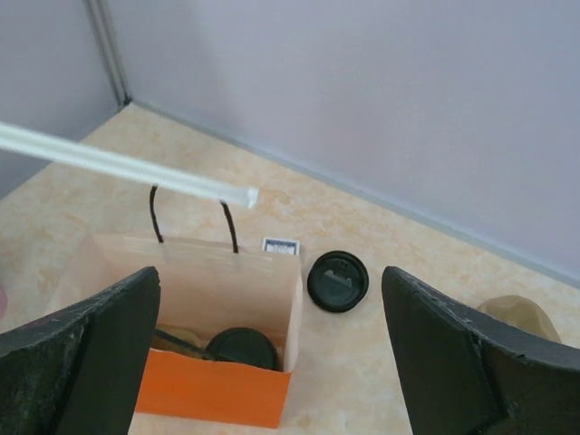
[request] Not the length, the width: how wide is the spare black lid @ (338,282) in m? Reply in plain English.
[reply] 0.097 m, roughly.
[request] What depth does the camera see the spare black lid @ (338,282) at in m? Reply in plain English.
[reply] Estimated at 0.626 m.
